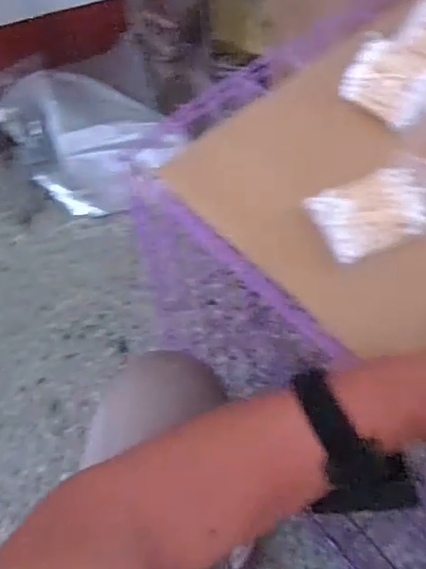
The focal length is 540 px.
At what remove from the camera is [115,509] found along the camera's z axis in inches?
12.37

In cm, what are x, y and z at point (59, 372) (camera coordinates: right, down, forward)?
(-29.2, 16.3, 102.3)

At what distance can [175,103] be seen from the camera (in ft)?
4.158

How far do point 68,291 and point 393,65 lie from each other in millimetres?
811

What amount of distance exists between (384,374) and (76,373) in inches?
30.95

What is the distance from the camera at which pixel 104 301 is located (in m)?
1.106

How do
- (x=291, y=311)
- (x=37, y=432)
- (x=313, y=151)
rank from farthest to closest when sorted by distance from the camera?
(x=37, y=432) > (x=313, y=151) > (x=291, y=311)

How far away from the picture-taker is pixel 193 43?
1165 mm

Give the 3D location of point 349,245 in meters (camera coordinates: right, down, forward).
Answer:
(0.104, -0.031, 0.427)

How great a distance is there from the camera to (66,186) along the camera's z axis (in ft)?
3.796

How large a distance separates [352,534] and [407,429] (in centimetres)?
62.9

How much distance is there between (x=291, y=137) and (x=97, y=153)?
772 millimetres

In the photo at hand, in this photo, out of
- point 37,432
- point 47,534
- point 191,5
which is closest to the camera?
point 47,534

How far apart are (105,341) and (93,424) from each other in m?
0.164

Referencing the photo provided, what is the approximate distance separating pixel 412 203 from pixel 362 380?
169 millimetres

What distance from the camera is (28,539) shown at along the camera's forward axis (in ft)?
0.969

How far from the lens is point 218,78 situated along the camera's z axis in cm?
120.9

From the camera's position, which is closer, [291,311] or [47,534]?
[47,534]

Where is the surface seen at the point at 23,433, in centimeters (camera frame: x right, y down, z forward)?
(-33.7, 26.1, 96.2)

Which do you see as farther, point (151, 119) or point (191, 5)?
point (151, 119)

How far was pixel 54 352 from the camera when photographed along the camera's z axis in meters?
1.049

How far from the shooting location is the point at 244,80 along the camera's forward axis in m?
1.204
